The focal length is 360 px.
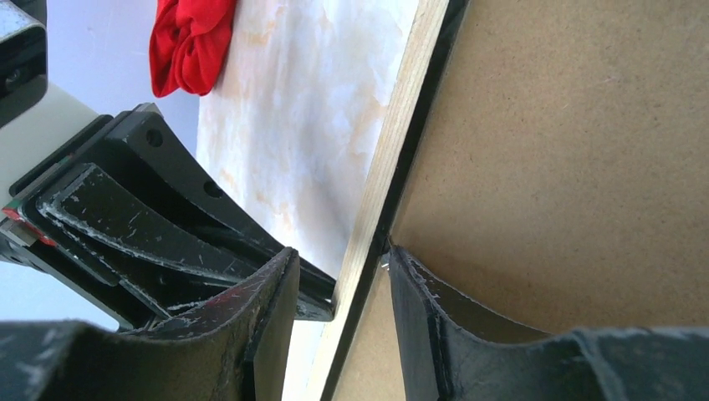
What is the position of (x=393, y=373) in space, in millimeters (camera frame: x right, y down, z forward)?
(17, 76, 161)

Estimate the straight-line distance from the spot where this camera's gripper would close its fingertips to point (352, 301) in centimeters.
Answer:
3.8

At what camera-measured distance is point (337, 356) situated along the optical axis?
19.0 cm

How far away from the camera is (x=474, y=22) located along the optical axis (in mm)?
122

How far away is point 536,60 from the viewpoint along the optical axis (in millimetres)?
106

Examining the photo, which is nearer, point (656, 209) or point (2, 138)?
point (656, 209)

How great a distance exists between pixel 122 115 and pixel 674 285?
193 mm

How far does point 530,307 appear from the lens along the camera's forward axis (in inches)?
4.29

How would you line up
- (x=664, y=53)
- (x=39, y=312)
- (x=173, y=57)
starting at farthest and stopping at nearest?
(x=39, y=312) > (x=173, y=57) > (x=664, y=53)

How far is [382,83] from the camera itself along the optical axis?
17.1cm

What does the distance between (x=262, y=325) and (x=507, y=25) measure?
4.46 inches

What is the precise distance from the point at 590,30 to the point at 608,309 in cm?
7.3

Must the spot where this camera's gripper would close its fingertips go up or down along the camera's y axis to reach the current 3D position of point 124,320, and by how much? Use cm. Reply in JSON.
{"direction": "down", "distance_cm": 3.5}

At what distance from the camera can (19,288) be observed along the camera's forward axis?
0.501m

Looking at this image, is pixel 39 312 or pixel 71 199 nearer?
pixel 71 199

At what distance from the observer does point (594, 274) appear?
3.72 inches

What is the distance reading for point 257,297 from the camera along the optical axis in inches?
3.54

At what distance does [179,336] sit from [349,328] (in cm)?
13.1

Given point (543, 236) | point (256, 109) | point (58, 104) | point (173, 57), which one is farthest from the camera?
point (173, 57)

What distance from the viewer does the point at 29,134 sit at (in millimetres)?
130

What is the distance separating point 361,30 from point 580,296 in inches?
6.04

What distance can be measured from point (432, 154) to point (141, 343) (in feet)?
0.387

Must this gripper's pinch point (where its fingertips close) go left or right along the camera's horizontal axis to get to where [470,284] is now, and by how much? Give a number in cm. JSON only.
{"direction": "right", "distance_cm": 4.4}

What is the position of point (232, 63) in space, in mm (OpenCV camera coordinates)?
(-121, -139, 356)

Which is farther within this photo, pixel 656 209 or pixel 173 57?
pixel 173 57

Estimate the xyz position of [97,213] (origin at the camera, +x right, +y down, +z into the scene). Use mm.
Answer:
(-92, 4, 128)

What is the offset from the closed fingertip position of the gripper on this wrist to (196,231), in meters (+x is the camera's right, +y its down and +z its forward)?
(-0.071, -0.007, 0.022)
